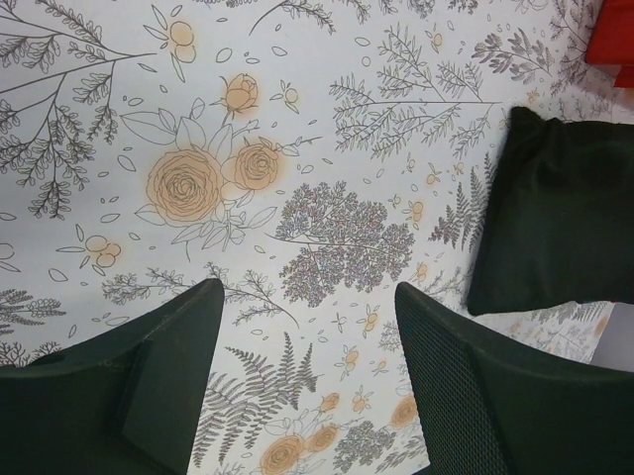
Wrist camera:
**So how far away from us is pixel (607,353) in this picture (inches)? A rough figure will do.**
27

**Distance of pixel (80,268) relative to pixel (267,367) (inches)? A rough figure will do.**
6

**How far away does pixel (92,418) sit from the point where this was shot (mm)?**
63

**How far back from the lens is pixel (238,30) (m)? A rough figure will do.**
0.19

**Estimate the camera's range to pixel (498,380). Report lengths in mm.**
66

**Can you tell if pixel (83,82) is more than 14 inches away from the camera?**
no

